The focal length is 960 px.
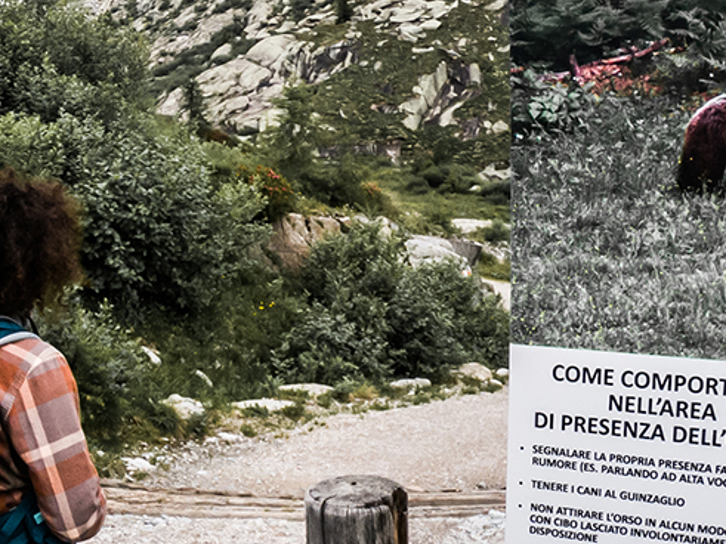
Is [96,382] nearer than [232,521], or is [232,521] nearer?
[232,521]

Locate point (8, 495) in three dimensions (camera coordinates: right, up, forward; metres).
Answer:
(-0.91, -0.58, 2.50)

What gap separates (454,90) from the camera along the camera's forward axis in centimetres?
6650

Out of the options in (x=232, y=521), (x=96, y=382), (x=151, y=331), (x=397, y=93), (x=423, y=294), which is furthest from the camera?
(x=397, y=93)

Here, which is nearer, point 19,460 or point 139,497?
point 19,460

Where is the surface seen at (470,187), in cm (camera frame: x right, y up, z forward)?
(549, 420, 4867)

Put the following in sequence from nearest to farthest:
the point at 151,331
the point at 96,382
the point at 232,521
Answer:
the point at 232,521
the point at 96,382
the point at 151,331

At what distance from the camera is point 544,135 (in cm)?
163

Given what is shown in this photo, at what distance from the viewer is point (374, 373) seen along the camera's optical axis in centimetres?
1276

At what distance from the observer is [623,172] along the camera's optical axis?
1585 millimetres

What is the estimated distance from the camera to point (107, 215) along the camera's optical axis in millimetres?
11583

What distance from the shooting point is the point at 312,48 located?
7369 centimetres

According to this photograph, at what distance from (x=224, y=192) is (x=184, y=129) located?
2.61 metres

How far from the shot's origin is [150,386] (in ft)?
32.3

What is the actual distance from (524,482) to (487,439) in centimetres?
865

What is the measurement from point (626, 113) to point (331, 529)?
1.02 metres

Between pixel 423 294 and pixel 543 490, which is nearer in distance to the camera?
pixel 543 490

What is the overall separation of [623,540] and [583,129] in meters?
0.71

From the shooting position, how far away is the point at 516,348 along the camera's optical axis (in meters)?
1.69

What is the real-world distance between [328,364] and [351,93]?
56255 mm

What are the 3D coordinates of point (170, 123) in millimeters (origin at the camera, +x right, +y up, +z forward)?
(-2870, 2208, 15061)

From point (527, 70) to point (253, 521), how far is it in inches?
246

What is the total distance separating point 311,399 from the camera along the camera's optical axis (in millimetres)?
11422
